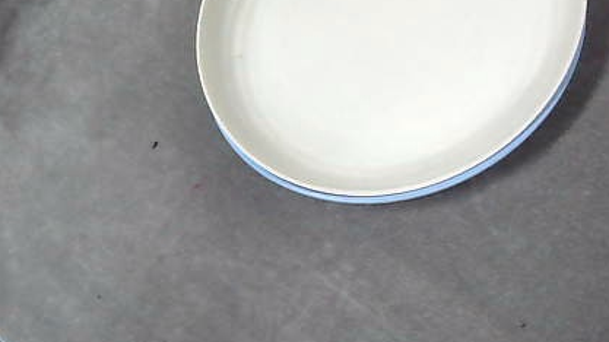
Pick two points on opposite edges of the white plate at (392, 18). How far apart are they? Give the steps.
True size ≈ 20.3 cm
Edges: (197, 37), (581, 37)
Size in the image = 581 − 197 = 384 px
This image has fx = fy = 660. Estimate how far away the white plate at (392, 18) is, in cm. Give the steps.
Depth = focal length × true size ÷ size in the image = 660 × 20.3 ÷ 384 = 34.9 cm
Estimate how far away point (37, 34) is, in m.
0.472
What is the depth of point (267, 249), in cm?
36.3
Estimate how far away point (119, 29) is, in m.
0.448
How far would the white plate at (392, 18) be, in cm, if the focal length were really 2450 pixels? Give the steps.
Depth = focal length × true size ÷ size in the image = 2450 × 20.3 ÷ 384 = 129.5 cm
